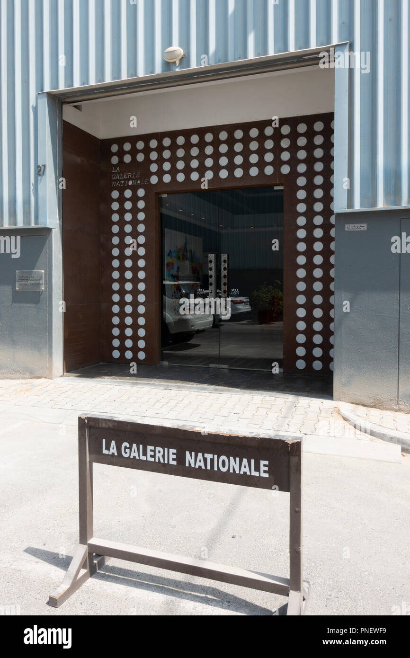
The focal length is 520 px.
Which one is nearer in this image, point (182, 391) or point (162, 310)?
point (182, 391)

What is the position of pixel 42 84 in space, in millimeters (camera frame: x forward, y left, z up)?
(8906, 2802, 4213)

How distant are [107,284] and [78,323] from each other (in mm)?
1183

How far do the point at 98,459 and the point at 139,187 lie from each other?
8.24m

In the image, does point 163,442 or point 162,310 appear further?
point 162,310

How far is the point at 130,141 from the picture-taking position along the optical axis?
34.9 feet

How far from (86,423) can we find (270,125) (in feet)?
25.8

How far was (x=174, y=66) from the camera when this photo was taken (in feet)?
25.8

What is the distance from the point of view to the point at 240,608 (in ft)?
9.45

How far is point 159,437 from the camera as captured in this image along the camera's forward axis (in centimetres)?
309

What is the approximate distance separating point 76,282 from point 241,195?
358cm

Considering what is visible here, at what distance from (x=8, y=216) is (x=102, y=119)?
318cm

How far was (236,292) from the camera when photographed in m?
10.1

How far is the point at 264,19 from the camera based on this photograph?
742 centimetres

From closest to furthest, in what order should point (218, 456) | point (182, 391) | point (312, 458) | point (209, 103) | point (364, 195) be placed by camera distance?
1. point (218, 456)
2. point (312, 458)
3. point (364, 195)
4. point (182, 391)
5. point (209, 103)

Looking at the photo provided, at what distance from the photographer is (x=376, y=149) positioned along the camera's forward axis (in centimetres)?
696

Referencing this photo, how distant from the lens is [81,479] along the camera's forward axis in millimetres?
3342

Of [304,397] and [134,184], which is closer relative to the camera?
[304,397]

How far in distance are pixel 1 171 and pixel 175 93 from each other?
364 centimetres

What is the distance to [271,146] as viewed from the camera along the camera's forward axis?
9531mm

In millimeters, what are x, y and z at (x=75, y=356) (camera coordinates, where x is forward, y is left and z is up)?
(10055, 2519, -539)

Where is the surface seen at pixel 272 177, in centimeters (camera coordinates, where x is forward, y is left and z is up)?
(955, -125, 280)

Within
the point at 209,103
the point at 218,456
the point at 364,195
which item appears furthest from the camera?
the point at 209,103
